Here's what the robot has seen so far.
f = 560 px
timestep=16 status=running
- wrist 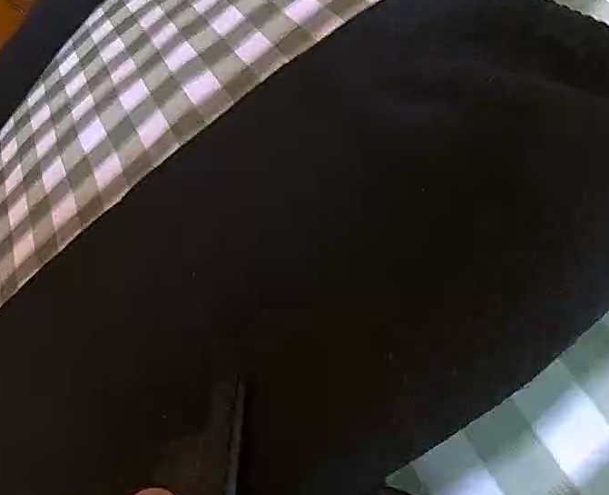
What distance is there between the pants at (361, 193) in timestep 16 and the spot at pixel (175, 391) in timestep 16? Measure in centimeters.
7.4
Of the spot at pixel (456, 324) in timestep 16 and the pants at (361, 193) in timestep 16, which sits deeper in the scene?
pants at (361, 193) in timestep 16
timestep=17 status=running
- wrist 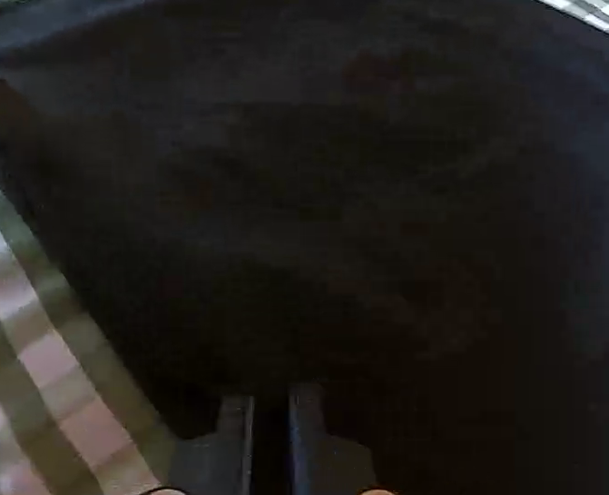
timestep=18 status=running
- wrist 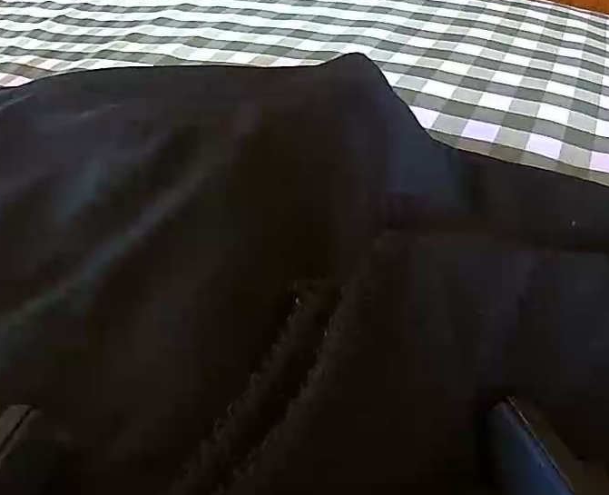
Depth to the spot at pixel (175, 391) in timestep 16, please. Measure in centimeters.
14.9
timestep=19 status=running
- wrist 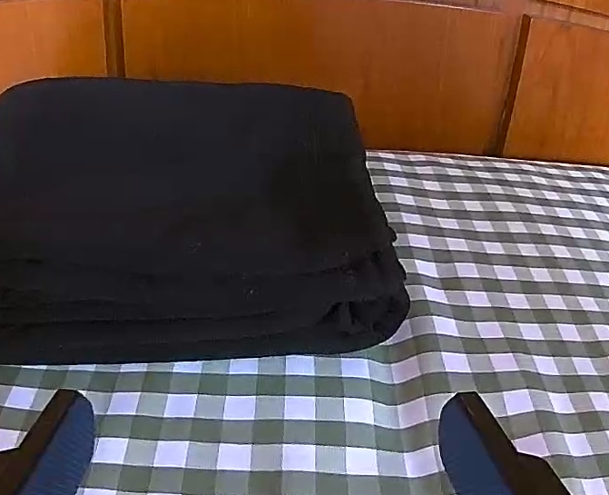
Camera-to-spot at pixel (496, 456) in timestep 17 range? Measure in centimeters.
13.4
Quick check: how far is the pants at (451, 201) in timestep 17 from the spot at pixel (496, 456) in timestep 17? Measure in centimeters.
8.5
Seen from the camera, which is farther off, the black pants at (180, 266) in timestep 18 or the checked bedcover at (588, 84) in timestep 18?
checked bedcover
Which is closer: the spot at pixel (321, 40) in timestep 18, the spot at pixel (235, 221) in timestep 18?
spot at pixel (235, 221) in timestep 18
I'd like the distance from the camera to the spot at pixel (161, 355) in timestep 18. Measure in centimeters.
13.6
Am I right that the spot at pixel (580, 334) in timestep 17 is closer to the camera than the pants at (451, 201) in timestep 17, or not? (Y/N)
Y
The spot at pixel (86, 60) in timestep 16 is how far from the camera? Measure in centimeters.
29.8
